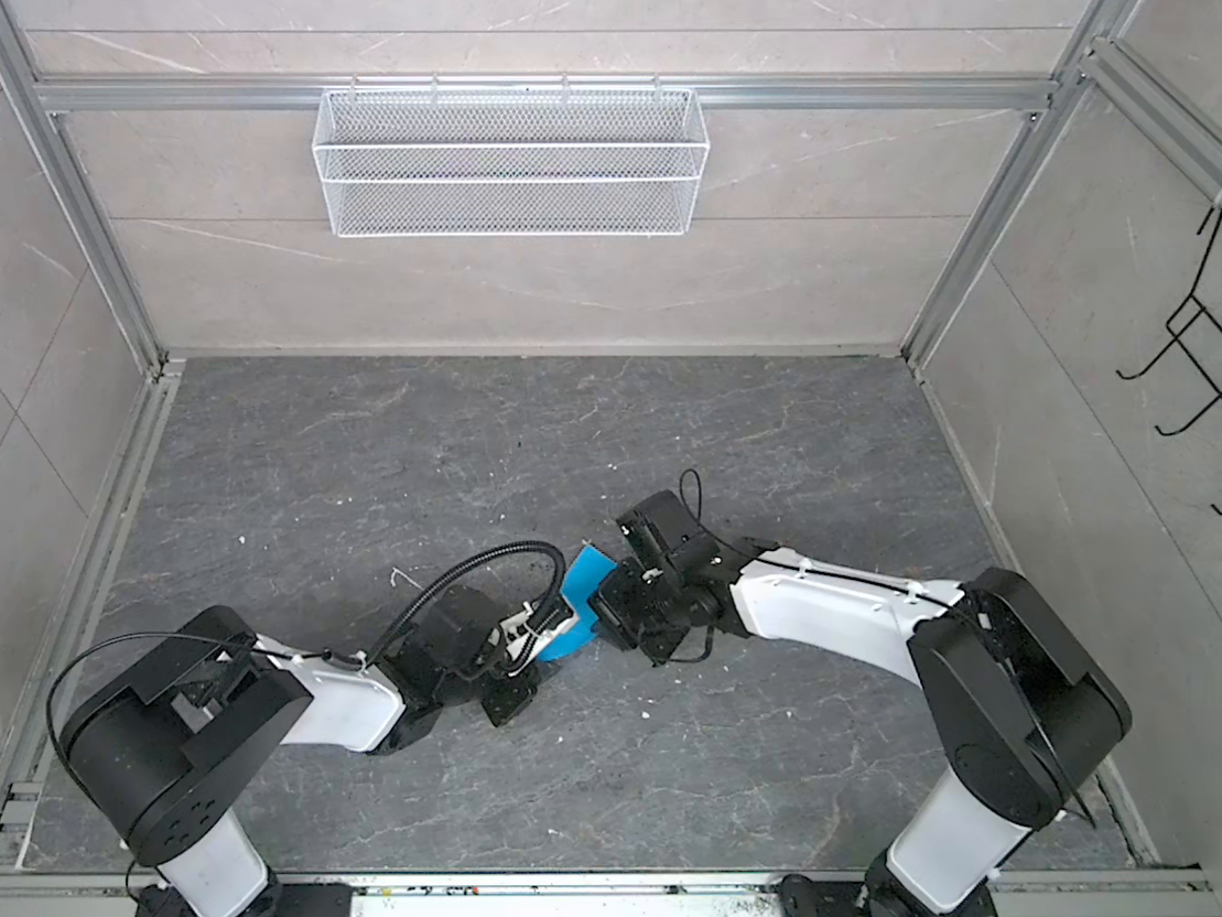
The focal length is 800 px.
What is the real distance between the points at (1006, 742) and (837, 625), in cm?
13.2
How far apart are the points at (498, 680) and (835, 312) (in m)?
0.793
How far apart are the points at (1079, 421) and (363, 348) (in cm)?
96.3
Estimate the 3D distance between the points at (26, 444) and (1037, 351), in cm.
125.3
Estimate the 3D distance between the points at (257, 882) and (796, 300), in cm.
101.0
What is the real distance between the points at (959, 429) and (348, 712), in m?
1.017
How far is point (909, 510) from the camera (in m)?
1.054
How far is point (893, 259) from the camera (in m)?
1.148
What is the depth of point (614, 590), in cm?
83.9
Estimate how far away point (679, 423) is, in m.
1.150
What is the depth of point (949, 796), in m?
0.559
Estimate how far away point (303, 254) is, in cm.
113.4
